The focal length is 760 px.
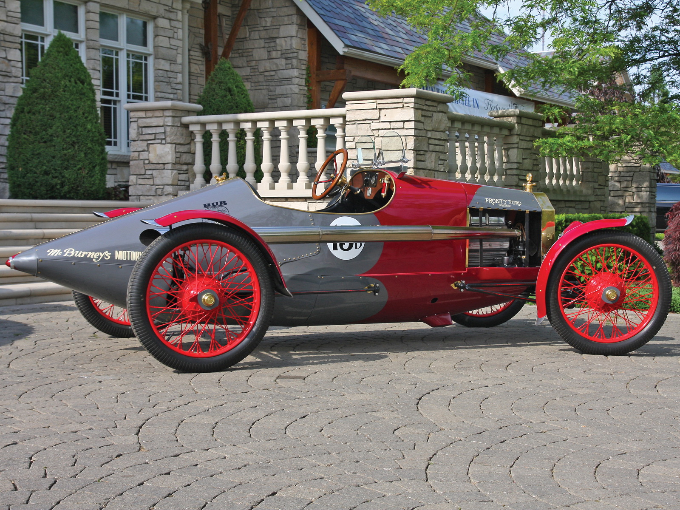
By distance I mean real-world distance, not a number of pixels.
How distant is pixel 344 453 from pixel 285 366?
177 cm

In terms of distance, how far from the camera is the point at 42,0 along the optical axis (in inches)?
507

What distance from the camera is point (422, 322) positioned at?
7.16 metres

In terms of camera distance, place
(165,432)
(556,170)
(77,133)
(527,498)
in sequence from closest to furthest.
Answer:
(527,498) → (165,432) → (77,133) → (556,170)

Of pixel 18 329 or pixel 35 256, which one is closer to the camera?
pixel 35 256

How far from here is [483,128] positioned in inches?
448

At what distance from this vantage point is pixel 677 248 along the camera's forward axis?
9.91 metres

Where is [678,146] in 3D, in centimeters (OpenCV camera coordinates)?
(468, -150, 1045)

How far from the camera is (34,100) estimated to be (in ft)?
36.4

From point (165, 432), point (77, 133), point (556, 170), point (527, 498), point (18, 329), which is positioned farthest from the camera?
point (556, 170)

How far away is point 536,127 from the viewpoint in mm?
12391

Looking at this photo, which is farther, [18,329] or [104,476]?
[18,329]

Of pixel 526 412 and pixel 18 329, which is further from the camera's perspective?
pixel 18 329

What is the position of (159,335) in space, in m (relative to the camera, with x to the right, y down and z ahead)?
(-1.11, 0.50, 4.65)

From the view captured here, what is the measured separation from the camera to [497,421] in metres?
3.83

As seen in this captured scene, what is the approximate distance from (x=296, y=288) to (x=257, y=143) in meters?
8.97

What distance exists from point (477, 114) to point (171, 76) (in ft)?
21.6

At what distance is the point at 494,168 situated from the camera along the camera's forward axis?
1162 cm

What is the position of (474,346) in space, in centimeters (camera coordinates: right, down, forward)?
(105, 71, 586)

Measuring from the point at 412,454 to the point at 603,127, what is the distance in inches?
349

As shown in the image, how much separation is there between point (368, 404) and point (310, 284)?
1.34 metres

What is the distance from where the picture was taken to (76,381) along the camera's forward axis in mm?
4555

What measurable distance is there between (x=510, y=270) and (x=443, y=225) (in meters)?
0.64
